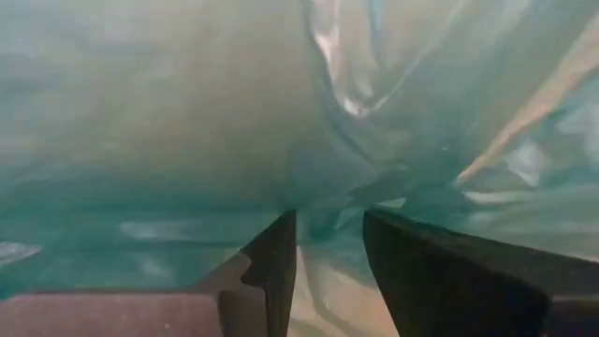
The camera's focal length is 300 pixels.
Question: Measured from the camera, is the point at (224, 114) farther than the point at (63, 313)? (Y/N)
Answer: Y.

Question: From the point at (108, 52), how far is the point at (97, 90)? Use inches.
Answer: 0.5 in.

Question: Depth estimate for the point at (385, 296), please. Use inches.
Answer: 3.5 in.

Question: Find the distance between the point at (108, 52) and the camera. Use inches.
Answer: 3.5 in.

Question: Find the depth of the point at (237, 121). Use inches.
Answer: 3.9 in.

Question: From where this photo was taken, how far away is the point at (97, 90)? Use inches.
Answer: 3.7 in.

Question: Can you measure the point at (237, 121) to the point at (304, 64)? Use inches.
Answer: 1.1 in.

